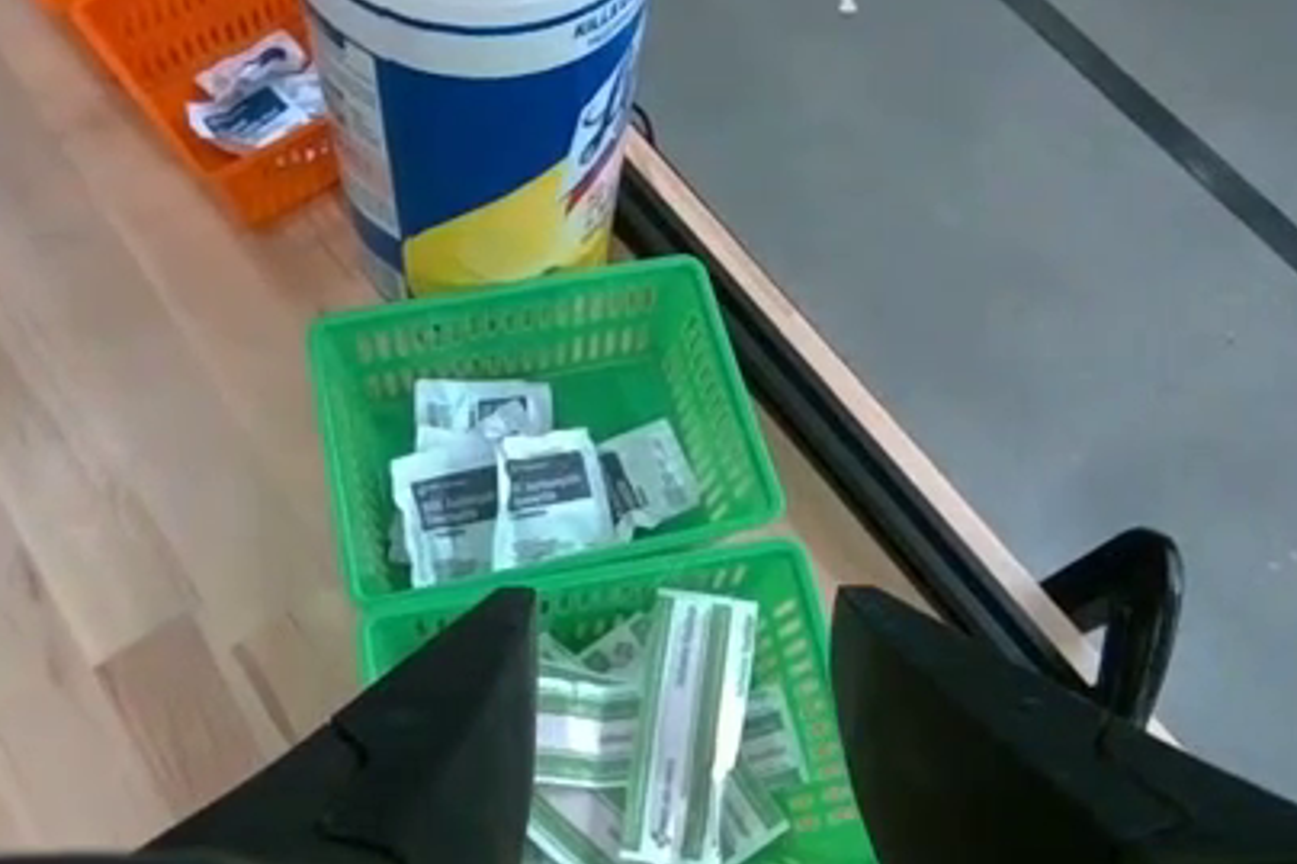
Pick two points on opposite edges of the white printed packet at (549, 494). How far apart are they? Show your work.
True size ≈ 4.0 cm
Endpoints: (500, 504), (601, 484)
Size in pixels = √((601 − 500)² + (504 − 484)²) = 103 px
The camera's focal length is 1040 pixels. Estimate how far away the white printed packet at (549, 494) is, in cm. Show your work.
Distance = focal length × true size ÷ size in pixels = 1040 × 4.0 ÷ 103 = 40.4 cm
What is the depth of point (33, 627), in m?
0.378
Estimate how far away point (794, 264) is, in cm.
151.4
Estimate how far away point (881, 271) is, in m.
1.527
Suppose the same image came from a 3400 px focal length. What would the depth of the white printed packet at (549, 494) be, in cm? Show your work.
Distance = focal length × true size ÷ size in pixels = 3400 × 4.0 ÷ 103 = 132.0 cm
